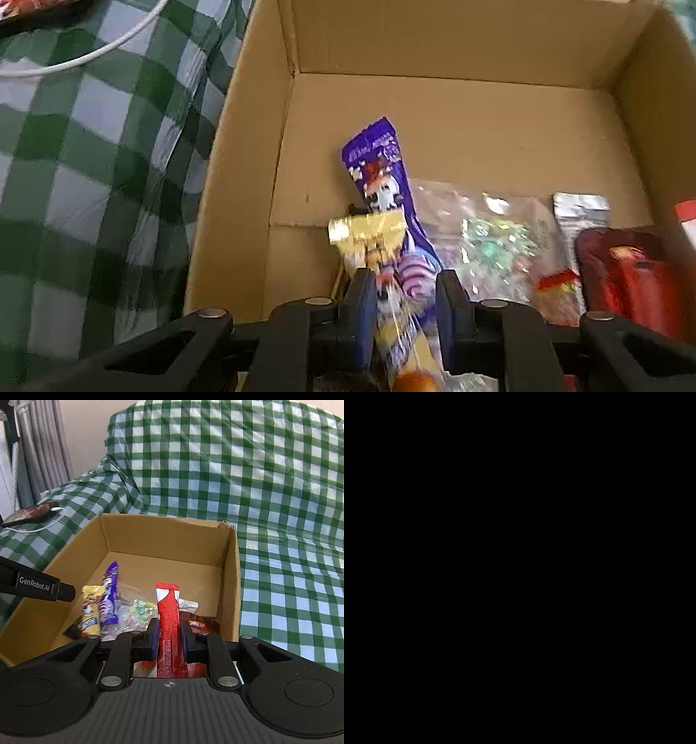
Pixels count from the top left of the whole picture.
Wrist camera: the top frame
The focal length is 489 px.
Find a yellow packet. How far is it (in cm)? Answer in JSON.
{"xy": [366, 238], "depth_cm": 24.1}
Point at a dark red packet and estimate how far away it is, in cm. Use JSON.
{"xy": [631, 280], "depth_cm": 26.4}
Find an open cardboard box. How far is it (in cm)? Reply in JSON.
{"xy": [474, 37], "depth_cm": 34.2}
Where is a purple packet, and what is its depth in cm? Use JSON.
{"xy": [385, 182], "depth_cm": 26.8}
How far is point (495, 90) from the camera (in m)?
0.376
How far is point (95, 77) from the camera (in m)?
0.221
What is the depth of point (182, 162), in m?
0.291
